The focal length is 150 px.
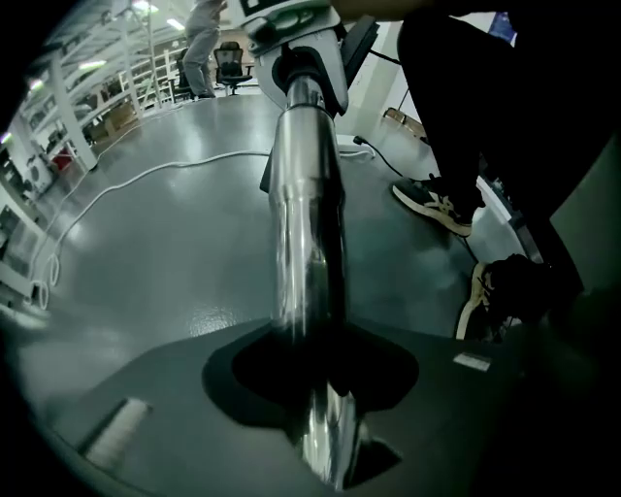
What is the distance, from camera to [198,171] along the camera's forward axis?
0.296 meters

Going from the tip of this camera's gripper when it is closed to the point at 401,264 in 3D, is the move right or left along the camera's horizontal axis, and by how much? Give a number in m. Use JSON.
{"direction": "right", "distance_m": 0.177}

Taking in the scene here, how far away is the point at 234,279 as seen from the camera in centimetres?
19.6

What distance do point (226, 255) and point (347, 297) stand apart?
0.199 metres

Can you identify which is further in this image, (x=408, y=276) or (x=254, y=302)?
(x=408, y=276)

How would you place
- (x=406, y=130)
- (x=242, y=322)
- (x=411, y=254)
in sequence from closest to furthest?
(x=242, y=322)
(x=411, y=254)
(x=406, y=130)

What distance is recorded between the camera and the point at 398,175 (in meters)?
0.477

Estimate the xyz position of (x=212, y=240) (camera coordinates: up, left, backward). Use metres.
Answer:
(0.010, 0.161, -0.218)

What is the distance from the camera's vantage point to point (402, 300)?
22.8 centimetres

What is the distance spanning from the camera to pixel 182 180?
27.4cm

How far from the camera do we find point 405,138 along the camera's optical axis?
101.2 centimetres

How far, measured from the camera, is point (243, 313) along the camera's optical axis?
0.176 metres

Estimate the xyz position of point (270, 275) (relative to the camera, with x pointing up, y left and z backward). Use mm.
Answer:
(-42, 58, -209)

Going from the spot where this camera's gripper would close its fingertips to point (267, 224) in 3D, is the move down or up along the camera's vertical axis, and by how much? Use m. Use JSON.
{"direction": "up", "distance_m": 0.092}

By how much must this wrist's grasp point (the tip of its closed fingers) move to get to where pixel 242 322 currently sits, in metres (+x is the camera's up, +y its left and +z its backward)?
(-0.046, 0.096, -0.059)

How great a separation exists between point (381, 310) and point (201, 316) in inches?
10.57

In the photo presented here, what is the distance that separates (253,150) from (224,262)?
349mm

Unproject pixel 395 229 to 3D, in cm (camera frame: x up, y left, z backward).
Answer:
(4.0, -20.2, -31.5)

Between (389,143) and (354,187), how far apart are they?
0.712 metres

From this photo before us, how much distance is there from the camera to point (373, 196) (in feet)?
1.191

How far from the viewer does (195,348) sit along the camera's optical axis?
0.137m

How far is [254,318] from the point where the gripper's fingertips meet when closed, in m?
0.111

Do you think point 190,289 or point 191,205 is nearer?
point 190,289

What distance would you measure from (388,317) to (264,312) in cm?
19.3

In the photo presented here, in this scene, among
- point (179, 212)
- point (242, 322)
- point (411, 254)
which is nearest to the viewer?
point (242, 322)

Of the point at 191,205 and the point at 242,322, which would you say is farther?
the point at 191,205

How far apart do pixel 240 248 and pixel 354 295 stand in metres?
0.197
